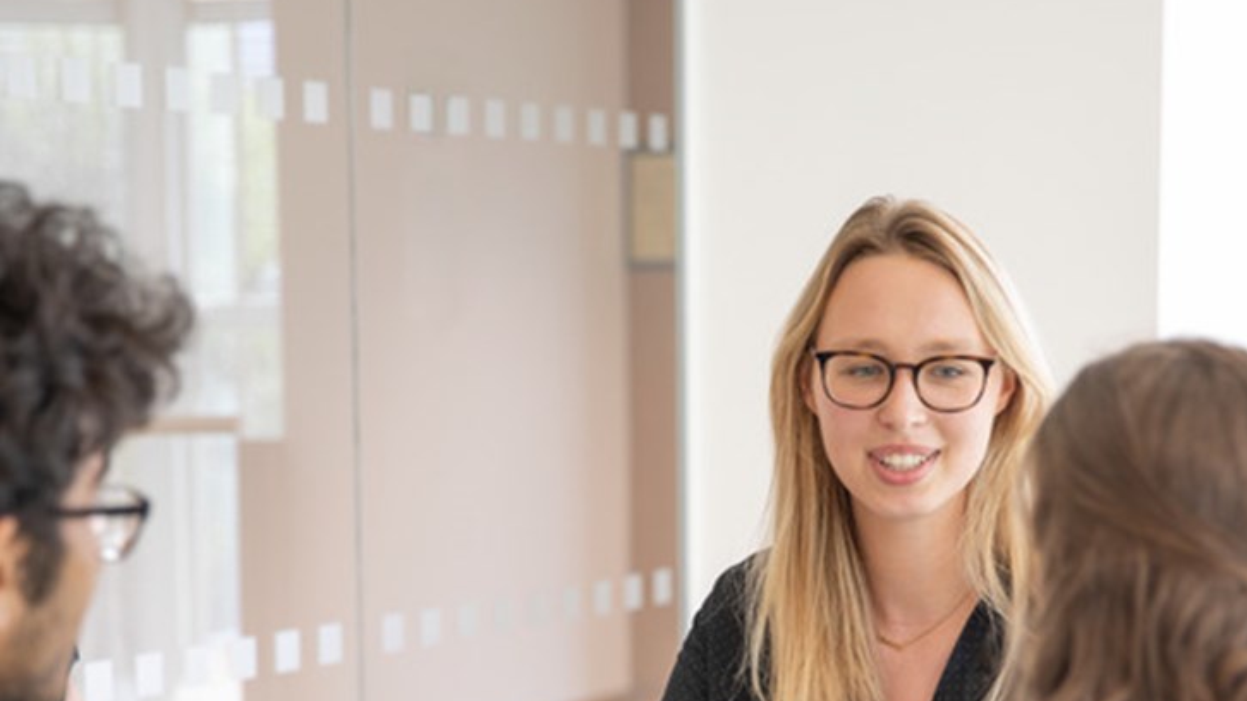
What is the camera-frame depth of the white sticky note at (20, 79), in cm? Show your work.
Opposite edges: (18, 53), (18, 98)
Physical size across the view ≈ 6.6 cm
Size in pixels = 98 − 53 = 45 px
Focal length ≈ 2440 px
Depth = focal length × physical size ÷ size in pixels = 2440 × 6.6 ÷ 45 = 357.9 cm
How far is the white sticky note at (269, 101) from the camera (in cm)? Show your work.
Opposite edges: (269, 74), (271, 121)
Physical size across the view ≈ 7.7 cm
Size in pixels = √((271 − 269)² + (121 − 74)²) = 47 px
Depth = focal length × physical size ÷ size in pixels = 2440 × 7.7 ÷ 47 = 399.7 cm
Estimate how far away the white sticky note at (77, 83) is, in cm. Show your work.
Opposite edges: (75, 56), (76, 104)
Physical size across the view ≈ 7.2 cm
Size in pixels = √((76 − 75)² + (104 − 56)²) = 48 px
Depth = focal length × physical size ÷ size in pixels = 2440 × 7.2 ÷ 48 = 366.0 cm
